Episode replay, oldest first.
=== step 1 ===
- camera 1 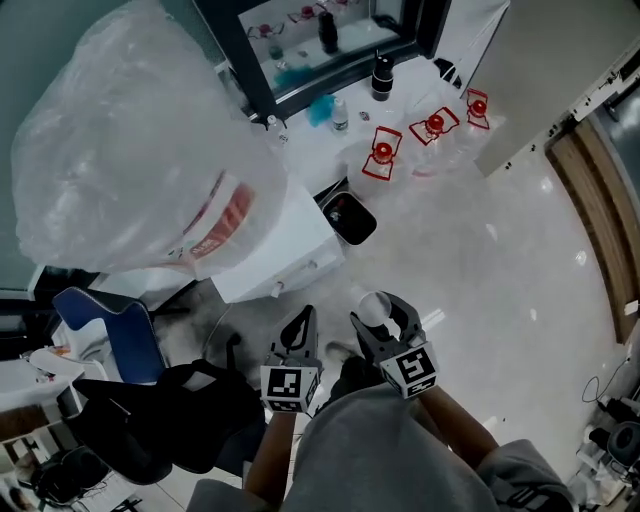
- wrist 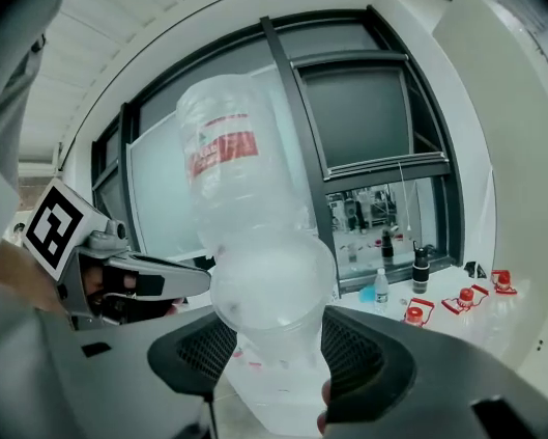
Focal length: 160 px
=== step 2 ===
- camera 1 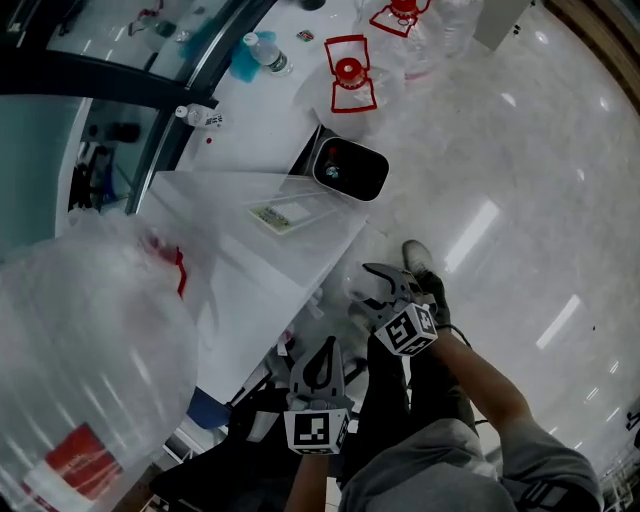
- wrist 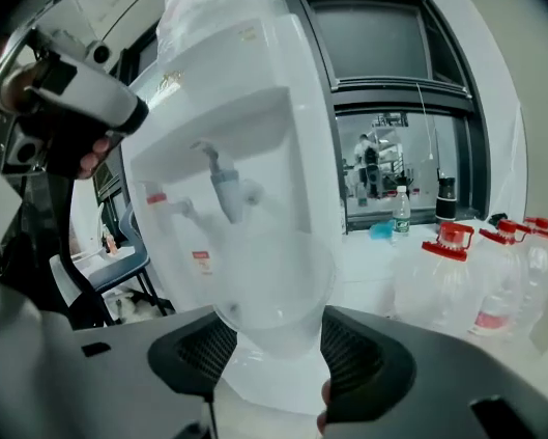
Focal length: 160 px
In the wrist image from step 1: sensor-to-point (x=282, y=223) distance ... 35.0 centimeters
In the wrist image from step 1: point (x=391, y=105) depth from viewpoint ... 82.8 centimeters
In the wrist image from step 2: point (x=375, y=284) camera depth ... 35.9 centimeters
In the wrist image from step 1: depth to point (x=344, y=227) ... 114.9 centimeters
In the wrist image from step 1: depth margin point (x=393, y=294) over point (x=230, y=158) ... 38.5 centimeters
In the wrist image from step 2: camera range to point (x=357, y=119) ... 73.7 centimeters
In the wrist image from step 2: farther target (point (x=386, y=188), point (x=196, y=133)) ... Point (x=386, y=188)
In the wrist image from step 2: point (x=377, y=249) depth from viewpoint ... 51.9 centimeters
